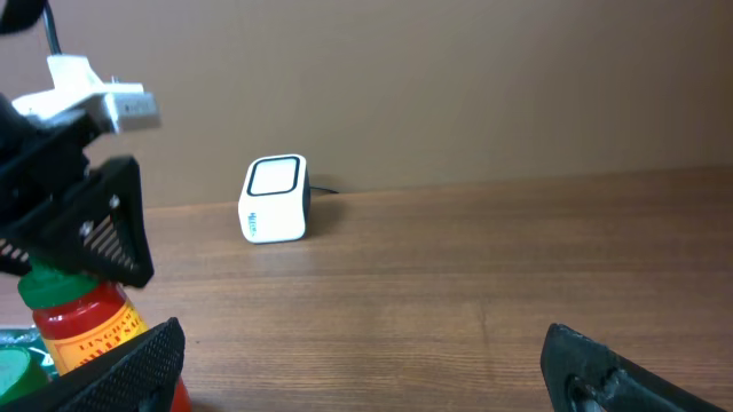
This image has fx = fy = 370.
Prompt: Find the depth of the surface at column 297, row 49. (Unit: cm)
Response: around 54.9 cm

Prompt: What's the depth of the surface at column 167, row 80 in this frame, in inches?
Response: around 23.1 in

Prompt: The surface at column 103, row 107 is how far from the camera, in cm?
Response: around 20.9 cm

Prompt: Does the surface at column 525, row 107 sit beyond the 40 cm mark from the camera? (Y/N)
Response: Y

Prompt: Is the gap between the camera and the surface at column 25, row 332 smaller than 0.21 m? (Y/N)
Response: N

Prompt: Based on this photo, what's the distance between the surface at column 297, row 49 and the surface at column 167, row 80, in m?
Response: around 0.218 m

